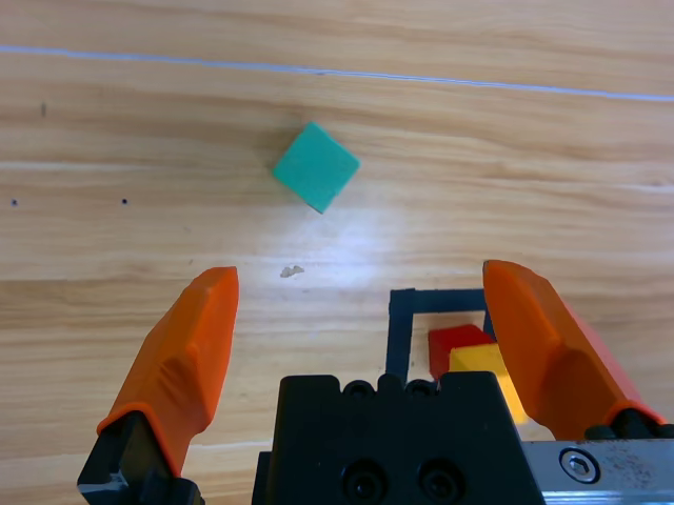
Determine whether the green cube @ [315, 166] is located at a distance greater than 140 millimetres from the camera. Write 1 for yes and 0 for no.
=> 1
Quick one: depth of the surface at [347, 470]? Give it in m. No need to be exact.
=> Maybe 0.06 metres.
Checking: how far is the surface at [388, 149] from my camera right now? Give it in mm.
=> About 294 millimetres.
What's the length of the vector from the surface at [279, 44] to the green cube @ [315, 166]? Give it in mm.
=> 88 millimetres or so.
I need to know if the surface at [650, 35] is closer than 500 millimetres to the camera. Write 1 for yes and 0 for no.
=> 1
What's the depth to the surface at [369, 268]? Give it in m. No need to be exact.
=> I'd estimate 0.31 metres.
